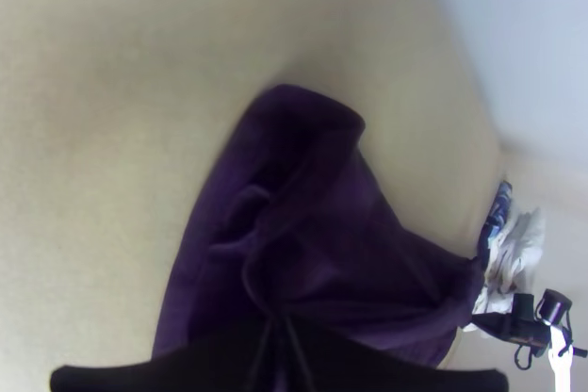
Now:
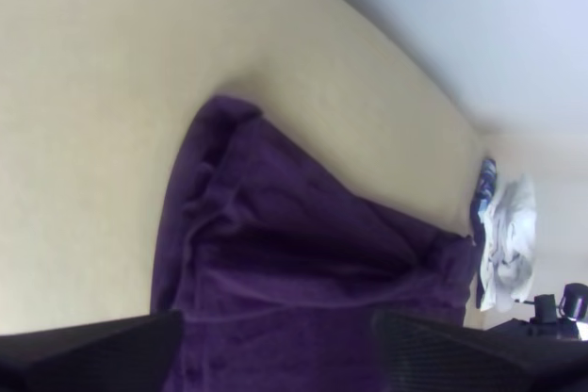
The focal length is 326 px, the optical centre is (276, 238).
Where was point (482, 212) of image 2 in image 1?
[492, 238]
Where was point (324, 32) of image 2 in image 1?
[410, 23]
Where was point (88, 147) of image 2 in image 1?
[75, 145]
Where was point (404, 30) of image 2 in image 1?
[460, 32]
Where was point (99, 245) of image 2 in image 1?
[86, 300]
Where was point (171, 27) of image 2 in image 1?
out of view
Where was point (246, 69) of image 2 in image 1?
[326, 50]
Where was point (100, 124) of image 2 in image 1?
[100, 107]
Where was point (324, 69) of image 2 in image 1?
[403, 68]
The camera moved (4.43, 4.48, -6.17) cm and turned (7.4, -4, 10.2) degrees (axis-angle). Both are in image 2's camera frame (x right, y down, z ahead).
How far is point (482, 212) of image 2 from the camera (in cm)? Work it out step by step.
Match in image 1: (492, 238)
Lens distortion: too large to triangulate
Depth by eye ~ 60.8 cm
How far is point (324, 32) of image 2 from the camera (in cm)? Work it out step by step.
Match in image 1: (410, 23)
Lens distortion: too large to triangulate
Depth by eye ~ 28.1 cm
